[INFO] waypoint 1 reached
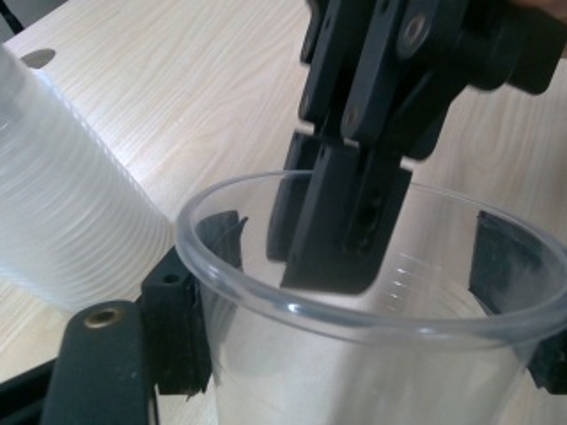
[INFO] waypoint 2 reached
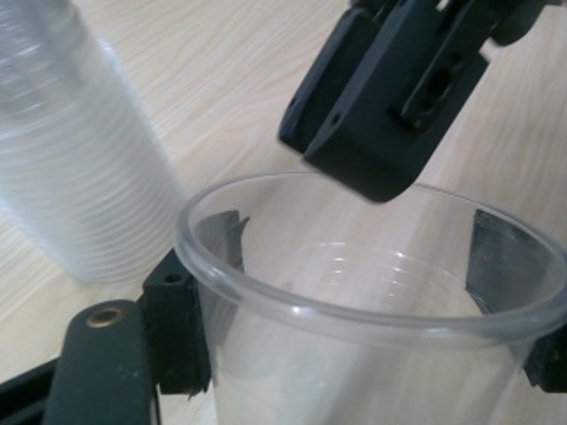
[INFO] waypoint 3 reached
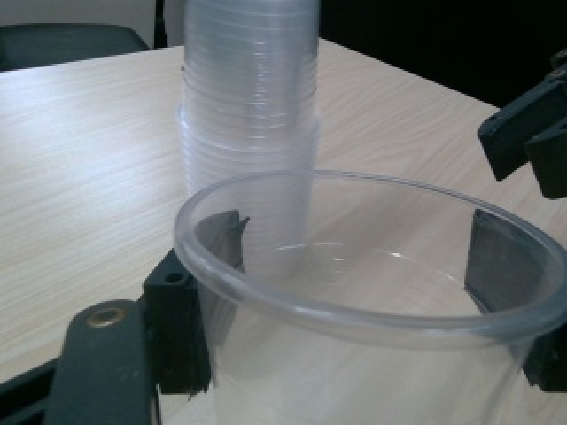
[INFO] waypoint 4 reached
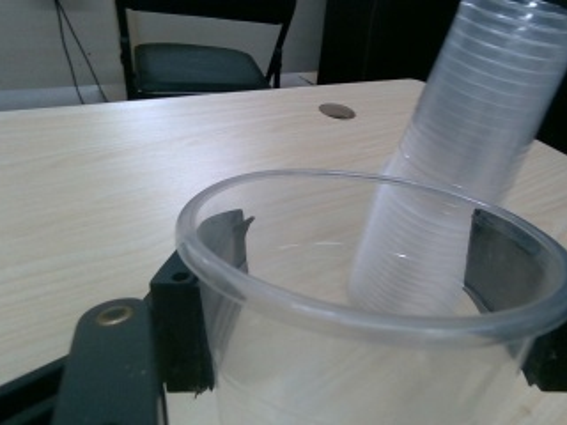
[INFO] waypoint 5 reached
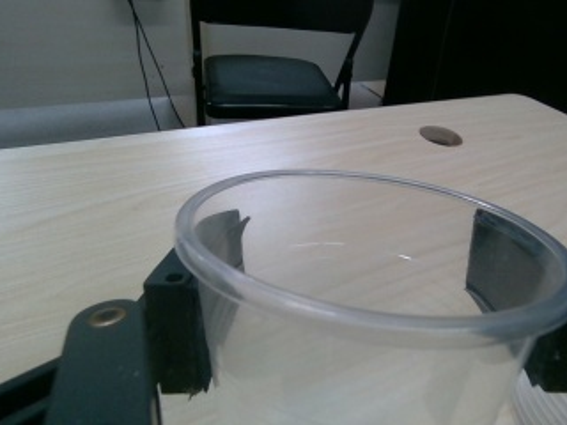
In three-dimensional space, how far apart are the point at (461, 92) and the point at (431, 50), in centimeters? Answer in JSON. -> {"result_cm": 19.0}
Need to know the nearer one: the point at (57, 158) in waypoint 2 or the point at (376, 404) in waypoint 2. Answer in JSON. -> {"result": "point at (376, 404) in waypoint 2"}
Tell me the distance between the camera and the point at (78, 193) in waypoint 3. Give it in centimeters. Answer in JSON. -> {"result_cm": 28.0}
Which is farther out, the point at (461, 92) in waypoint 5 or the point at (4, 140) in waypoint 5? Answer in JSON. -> {"result": "point at (461, 92) in waypoint 5"}
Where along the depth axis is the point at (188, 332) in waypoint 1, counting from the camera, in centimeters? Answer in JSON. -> {"result_cm": 7.6}
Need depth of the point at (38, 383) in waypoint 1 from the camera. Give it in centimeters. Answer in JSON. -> {"result_cm": 6.7}
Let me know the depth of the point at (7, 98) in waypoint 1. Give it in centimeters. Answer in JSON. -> {"result_cm": 14.0}
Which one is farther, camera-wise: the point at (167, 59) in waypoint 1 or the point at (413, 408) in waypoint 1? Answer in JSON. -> {"result": "point at (167, 59) in waypoint 1"}
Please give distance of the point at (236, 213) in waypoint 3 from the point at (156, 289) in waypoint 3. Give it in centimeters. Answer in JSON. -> {"result_cm": 4.7}
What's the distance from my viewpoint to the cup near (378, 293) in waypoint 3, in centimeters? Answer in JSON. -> {"result_cm": 15.5}
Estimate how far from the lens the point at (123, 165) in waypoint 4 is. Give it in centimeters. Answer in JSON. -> {"result_cm": 34.4}
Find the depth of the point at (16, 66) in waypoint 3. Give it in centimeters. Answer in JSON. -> {"result_cm": 98.0}
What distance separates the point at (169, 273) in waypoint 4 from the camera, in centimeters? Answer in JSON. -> {"result_cm": 7.7}
